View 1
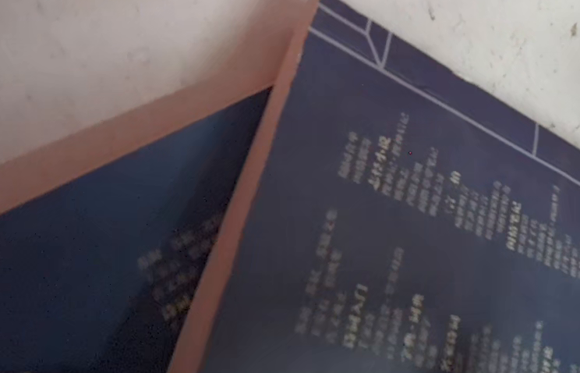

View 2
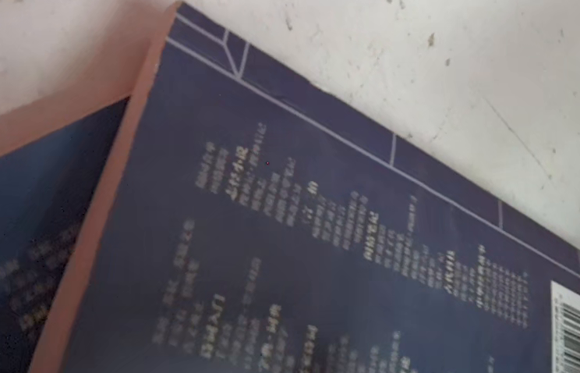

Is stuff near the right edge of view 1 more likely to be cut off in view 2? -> no
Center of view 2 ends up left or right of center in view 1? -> right
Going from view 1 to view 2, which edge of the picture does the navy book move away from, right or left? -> right
